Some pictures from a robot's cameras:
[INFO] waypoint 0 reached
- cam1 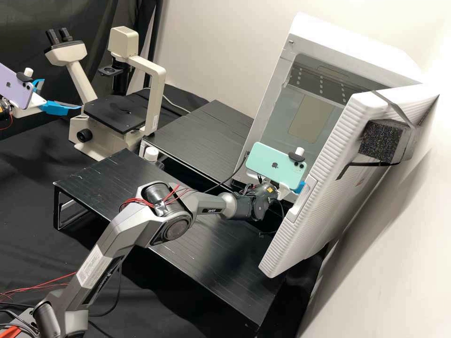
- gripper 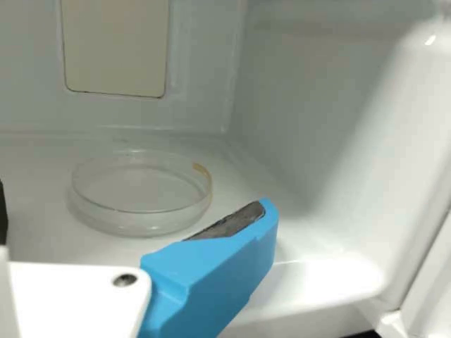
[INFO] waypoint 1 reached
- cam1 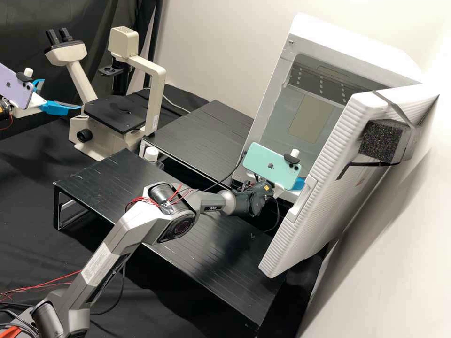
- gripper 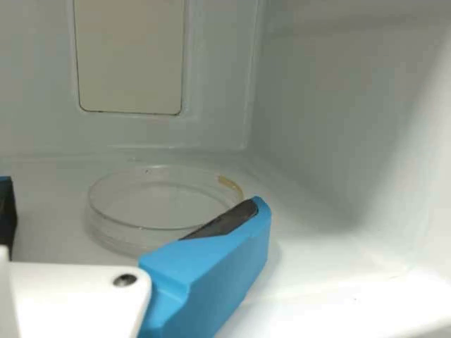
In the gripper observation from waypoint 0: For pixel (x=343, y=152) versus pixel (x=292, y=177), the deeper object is pixel (x=292, y=177).
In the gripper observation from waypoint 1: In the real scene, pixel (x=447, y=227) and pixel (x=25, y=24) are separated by 32.1 centimeters, point to point.
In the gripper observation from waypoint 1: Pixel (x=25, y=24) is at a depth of 25.5 centimeters.
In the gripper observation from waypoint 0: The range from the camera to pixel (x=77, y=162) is 28.9 centimeters.
